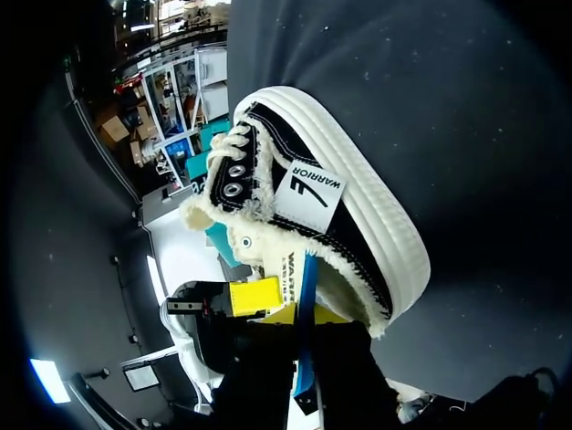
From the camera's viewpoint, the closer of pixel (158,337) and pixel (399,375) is pixel (399,375).
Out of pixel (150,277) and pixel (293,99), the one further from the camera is pixel (150,277).
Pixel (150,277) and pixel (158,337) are 1.11 meters apart.
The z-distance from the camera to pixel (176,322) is 0.24 meters.
